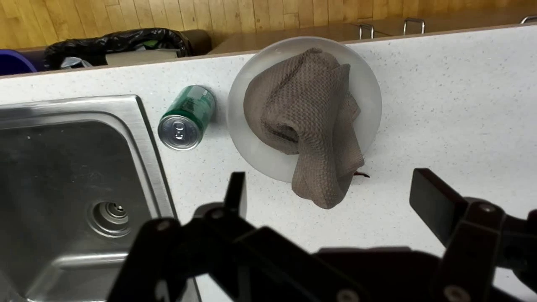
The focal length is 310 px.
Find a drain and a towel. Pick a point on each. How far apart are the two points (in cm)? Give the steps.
Drain: pixel (107, 217), depth: about 76.9 cm
Towel: pixel (301, 106), depth: about 35.0 cm
Difference in the image plane: about 49.9 cm
Depth difference = 76.9 - 35.0 = 41.9 cm
Total distance = sqrt(difference in the image plane^2 + depth difference^2) = sqrt(49.9^2 + 41.9^2) = 65.2 cm
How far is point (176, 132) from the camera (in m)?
0.386
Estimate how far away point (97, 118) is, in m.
0.494
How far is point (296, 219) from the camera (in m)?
0.573
